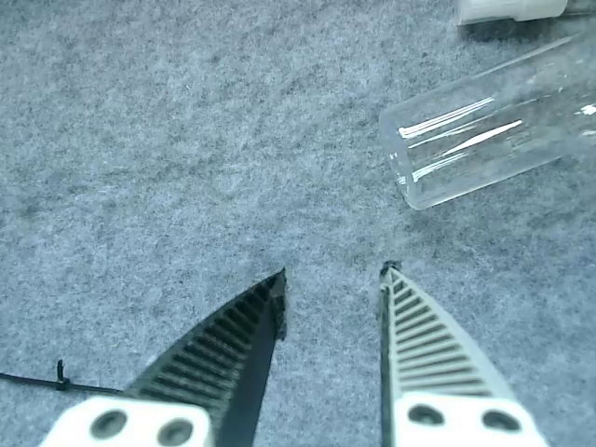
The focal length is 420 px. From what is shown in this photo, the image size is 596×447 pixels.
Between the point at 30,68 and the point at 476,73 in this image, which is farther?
the point at 30,68

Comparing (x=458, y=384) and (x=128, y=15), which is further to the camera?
(x=128, y=15)

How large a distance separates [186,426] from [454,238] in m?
0.139

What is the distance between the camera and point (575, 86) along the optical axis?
180mm

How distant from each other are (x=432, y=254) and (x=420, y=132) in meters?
0.055

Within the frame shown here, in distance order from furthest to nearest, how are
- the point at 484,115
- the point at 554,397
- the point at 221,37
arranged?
the point at 221,37
the point at 484,115
the point at 554,397

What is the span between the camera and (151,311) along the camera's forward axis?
0.197 metres

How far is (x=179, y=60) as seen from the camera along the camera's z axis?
0.213 meters

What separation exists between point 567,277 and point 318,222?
0.340 ft

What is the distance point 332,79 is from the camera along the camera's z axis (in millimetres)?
199

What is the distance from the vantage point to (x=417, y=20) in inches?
7.72

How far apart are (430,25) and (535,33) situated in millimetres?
45

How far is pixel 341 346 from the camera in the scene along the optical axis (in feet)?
0.594

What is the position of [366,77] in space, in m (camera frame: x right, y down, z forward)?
(0.032, -0.068, 0.196)

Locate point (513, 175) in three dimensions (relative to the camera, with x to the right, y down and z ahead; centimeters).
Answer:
(9.2, -2.1, 17.9)

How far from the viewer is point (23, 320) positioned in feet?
0.680

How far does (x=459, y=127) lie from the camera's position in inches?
7.31

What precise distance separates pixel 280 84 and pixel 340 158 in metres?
0.047

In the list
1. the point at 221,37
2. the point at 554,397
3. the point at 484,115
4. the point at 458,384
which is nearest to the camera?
the point at 458,384

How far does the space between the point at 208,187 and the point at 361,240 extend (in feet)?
0.252

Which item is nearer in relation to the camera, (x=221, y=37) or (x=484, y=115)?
(x=484, y=115)

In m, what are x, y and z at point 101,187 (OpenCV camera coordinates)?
(-0.097, -0.019, 0.210)

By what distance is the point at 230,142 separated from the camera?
20.2cm
